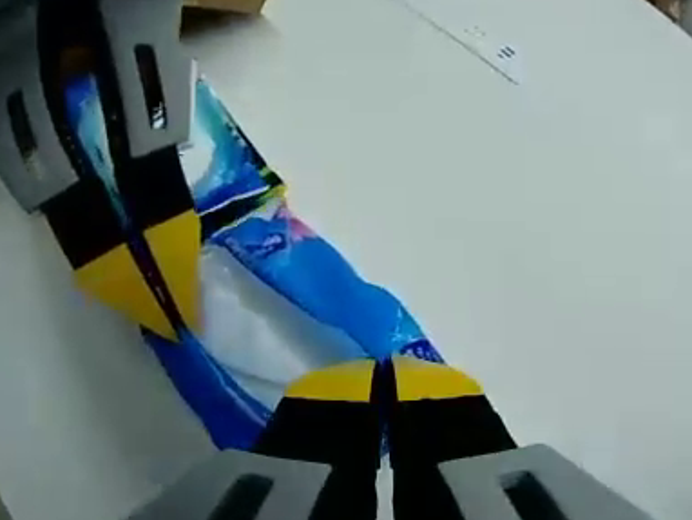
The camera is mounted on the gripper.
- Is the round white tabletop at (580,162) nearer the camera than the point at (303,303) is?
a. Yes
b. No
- b.
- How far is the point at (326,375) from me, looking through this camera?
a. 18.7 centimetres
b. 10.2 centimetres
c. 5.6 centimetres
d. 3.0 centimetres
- b.
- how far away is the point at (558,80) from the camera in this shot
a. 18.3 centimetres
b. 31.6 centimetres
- b.
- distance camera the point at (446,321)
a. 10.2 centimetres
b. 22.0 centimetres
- b.
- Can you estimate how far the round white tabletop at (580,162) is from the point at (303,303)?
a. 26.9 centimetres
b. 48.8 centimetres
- a.
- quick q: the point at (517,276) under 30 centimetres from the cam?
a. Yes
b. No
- a.
